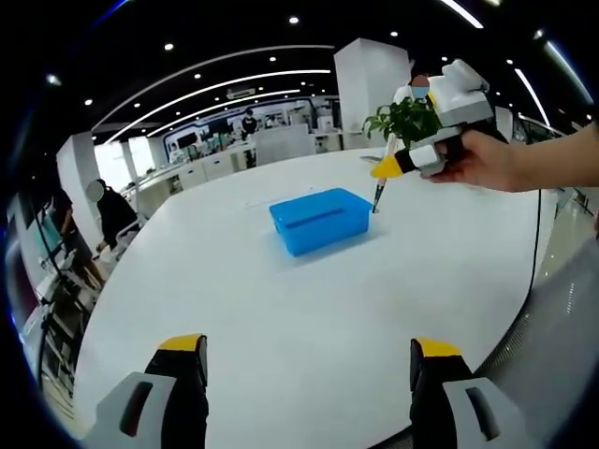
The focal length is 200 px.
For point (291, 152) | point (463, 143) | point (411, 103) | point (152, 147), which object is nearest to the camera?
point (463, 143)

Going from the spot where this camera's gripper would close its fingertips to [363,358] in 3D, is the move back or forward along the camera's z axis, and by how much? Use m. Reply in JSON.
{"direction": "forward", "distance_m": 0.064}

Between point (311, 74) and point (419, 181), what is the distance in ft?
18.763

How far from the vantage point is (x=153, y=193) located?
97.93 inches

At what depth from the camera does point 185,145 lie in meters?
4.000

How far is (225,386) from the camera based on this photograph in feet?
0.530

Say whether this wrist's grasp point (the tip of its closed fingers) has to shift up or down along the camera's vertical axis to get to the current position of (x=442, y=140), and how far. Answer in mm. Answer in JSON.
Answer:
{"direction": "up", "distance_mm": 168}

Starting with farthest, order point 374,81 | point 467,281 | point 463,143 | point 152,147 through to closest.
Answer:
point 152,147 > point 374,81 > point 467,281 > point 463,143

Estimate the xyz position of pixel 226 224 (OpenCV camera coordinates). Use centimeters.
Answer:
(-21.3, -4.4, 47.6)

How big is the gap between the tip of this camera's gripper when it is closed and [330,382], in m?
0.097

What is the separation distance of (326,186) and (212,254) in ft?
1.288

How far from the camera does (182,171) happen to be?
2157mm

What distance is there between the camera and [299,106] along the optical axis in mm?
4672

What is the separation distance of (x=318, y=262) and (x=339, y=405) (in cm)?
21.7

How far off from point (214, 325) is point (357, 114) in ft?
11.765

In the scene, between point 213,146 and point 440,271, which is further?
point 213,146

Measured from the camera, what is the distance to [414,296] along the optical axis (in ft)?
0.764

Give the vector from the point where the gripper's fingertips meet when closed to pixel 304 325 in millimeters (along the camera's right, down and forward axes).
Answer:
(-10, 43, 111)

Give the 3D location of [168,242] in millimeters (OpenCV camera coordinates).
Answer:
(-400, 2, 453)

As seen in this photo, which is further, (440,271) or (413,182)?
(413,182)

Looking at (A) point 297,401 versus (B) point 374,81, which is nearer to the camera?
(A) point 297,401

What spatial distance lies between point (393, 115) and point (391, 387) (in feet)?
2.646

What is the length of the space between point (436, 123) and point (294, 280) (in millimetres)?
712

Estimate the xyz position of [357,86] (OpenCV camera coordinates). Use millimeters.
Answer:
(779, -2589, 2473)

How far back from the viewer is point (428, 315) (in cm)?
20.4

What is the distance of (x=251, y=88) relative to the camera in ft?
13.330

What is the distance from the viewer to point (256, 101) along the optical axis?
437.7cm
